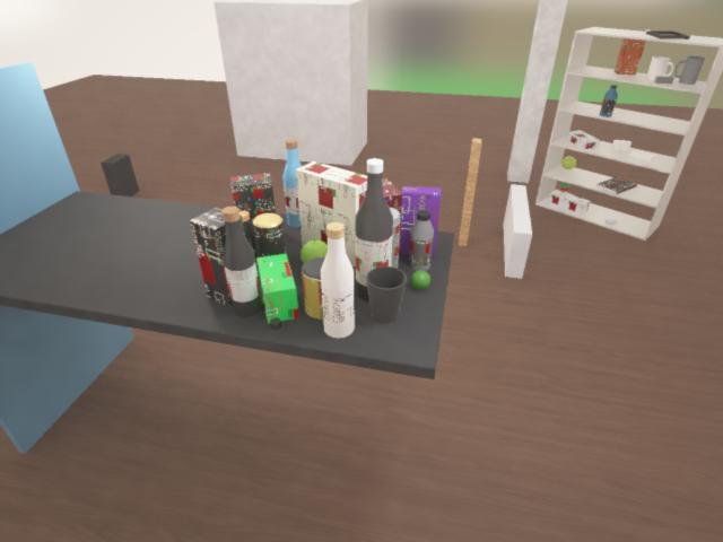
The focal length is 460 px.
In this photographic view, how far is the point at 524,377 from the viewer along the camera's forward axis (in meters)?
1.668

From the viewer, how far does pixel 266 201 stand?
1153 millimetres

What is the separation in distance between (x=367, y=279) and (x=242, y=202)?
42.4 cm

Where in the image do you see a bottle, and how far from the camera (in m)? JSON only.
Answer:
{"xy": [337, 285], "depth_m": 0.836}

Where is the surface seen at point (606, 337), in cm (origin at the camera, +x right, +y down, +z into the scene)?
(97.2, 26.3, 184.5)

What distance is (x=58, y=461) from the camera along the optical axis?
139.4cm

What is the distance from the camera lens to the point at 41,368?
4.701 ft

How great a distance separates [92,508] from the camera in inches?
50.16

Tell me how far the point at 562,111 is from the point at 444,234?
5.566ft

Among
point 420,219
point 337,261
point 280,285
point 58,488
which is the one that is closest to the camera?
point 337,261

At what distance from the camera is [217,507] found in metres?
1.276

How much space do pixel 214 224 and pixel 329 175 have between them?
0.287 meters

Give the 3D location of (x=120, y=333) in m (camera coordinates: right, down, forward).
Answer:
(-0.915, 0.238, 1.762)

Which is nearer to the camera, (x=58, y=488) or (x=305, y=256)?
(x=305, y=256)

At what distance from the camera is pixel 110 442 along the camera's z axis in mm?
1449

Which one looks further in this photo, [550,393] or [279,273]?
[550,393]

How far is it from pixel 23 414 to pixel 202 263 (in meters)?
0.923

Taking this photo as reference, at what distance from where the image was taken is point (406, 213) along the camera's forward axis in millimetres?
1097
